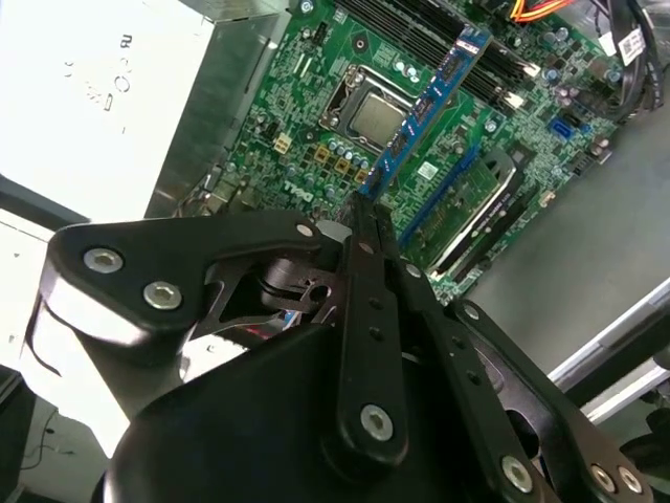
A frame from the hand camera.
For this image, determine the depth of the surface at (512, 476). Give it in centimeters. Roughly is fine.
roughly 7 cm
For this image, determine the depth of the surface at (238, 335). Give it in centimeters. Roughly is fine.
roughly 23 cm
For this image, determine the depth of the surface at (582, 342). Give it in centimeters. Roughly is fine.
roughly 23 cm
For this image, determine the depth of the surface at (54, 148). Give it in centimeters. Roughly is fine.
roughly 19 cm
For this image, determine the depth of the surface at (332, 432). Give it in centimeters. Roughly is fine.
roughly 6 cm
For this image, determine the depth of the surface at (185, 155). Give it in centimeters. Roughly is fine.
roughly 23 cm
